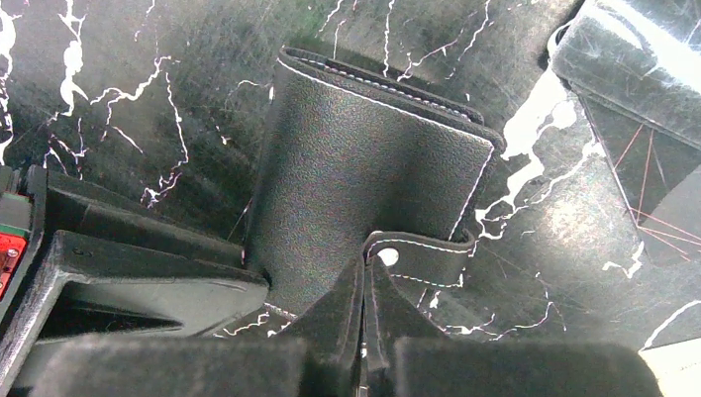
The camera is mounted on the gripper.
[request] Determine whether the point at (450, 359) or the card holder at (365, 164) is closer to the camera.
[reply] point at (450, 359)
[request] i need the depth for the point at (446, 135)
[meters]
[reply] 0.132
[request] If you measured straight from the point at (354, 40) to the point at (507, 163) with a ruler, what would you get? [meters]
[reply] 0.067
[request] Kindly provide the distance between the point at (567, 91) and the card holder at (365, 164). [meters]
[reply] 0.068
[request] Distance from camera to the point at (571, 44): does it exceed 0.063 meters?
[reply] yes
